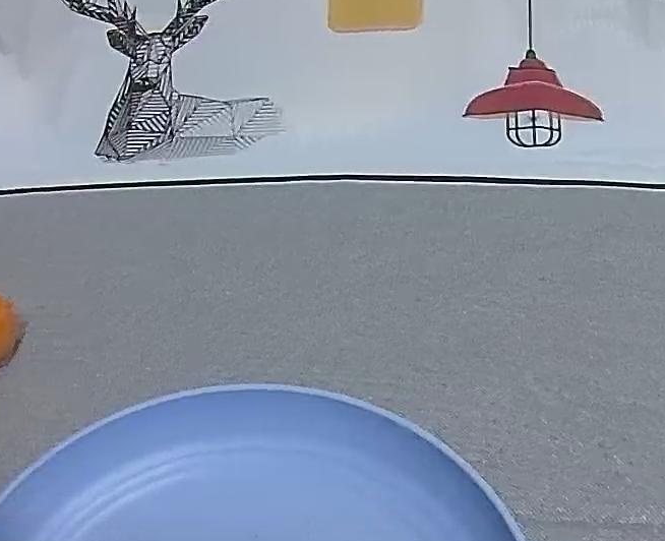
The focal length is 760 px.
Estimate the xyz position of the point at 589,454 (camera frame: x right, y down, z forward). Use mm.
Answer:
(95, 66, 265)

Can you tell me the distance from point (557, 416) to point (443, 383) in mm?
48

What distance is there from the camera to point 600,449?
0.266 meters

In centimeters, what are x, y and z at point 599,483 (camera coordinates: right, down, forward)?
(9.6, 7.5, 25.5)

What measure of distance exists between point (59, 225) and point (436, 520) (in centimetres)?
29.5

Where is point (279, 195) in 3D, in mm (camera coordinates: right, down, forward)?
(-29, -42, 419)

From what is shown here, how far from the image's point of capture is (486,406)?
0.950 feet

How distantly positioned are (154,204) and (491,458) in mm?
251

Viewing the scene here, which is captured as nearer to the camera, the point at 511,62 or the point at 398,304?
the point at 398,304

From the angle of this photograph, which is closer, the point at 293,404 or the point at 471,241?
the point at 293,404

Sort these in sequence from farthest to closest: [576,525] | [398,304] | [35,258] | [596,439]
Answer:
[35,258] > [398,304] > [596,439] > [576,525]

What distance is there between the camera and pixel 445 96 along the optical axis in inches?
18.04

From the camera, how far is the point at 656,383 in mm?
286

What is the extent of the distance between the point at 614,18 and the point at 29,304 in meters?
0.385

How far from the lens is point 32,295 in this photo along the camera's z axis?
0.384m

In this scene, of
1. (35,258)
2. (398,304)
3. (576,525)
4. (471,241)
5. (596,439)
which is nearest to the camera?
(576,525)

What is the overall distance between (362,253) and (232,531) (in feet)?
0.530

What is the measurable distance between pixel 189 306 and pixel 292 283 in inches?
1.97

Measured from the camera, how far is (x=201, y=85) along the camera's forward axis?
1.648ft

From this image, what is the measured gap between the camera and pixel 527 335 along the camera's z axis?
0.316m

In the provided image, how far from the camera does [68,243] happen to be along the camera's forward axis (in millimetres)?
415

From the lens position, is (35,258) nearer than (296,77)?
Yes

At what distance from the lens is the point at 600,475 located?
25.7 cm
